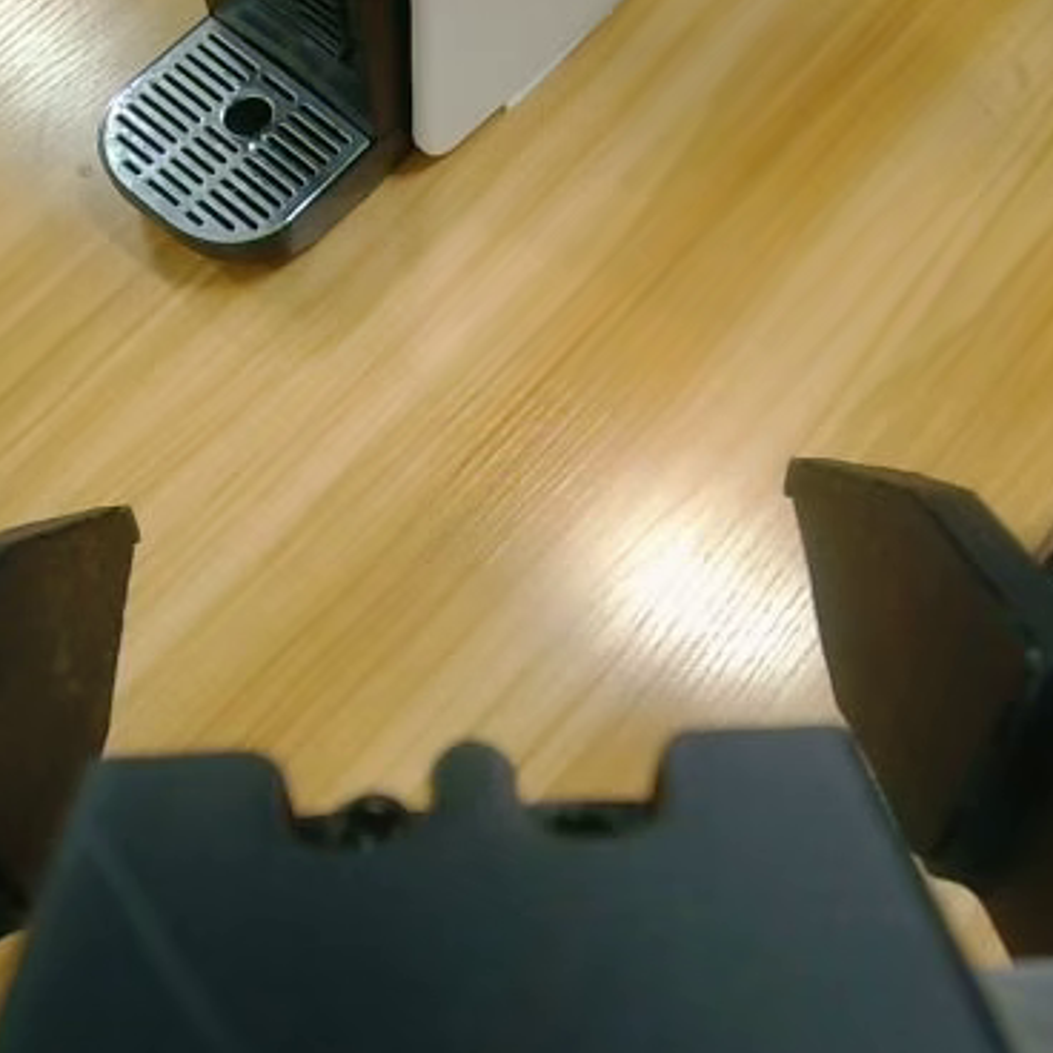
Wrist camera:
Find the true width of the drip tray at pixel (x=216, y=138).
A: 0.082 metres
B: 0.151 metres
Answer: A
Quick one: depth of the drip tray at pixel (x=216, y=138)?
A: 0.677 metres
B: 0.311 metres
Answer: B
